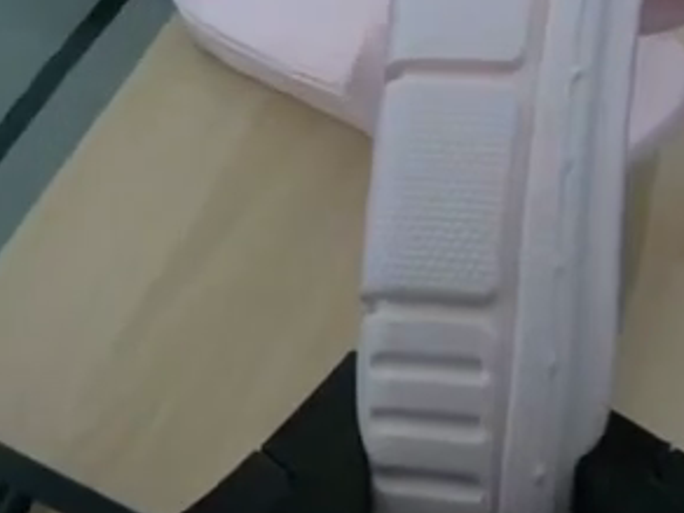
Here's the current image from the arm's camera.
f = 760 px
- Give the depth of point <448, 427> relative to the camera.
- ~74 mm
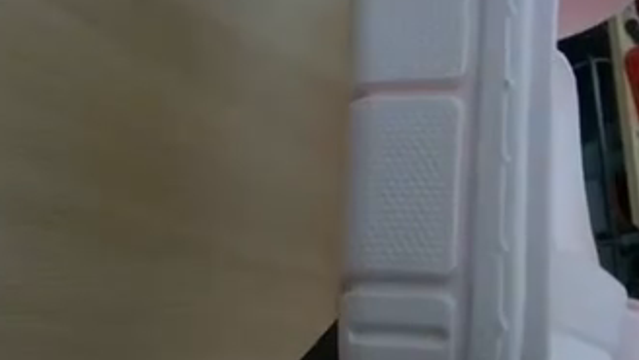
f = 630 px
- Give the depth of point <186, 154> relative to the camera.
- ~163 mm
